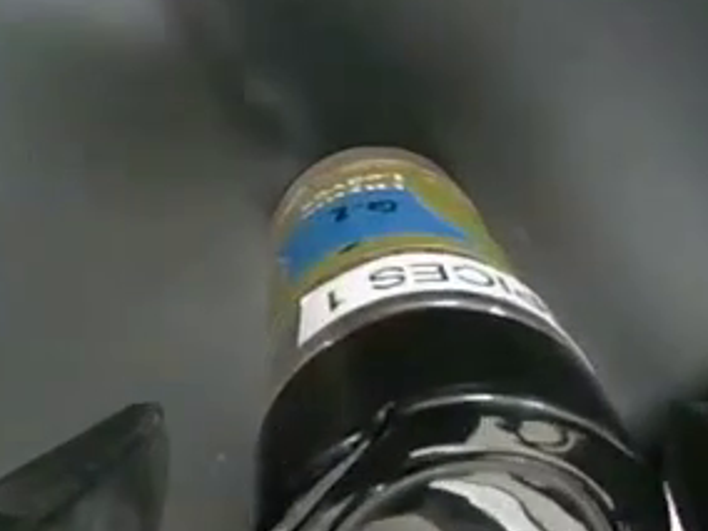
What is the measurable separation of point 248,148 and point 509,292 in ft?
0.275

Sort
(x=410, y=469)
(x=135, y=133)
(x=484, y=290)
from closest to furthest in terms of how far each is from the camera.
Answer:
1. (x=410, y=469)
2. (x=484, y=290)
3. (x=135, y=133)

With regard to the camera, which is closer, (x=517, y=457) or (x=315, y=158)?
(x=517, y=457)

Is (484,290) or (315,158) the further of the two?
(315,158)

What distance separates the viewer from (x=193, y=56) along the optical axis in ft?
0.551

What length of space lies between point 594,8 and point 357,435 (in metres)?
0.120

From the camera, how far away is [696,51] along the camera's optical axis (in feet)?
0.566

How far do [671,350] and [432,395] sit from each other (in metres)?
0.131

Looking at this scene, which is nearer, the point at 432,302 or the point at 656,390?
the point at 432,302

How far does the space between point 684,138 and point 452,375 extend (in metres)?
0.117

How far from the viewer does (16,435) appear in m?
0.196

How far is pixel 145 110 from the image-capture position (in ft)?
0.562

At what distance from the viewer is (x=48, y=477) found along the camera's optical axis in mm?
81

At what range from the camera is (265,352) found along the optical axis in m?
0.192

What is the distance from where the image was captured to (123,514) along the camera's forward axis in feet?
0.289

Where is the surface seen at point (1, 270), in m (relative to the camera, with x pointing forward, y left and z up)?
(0.181, 0.079, -0.001)

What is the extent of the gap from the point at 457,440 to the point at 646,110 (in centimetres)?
11.8

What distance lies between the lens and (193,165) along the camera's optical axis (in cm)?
17.6

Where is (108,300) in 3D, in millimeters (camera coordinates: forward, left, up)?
(185, 56, -8)

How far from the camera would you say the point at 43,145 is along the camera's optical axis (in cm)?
17.2

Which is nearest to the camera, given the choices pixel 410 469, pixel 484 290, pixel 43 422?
pixel 410 469

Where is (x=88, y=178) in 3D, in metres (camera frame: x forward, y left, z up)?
(0.175, 0.057, 0.018)

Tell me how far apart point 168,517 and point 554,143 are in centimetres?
13.2
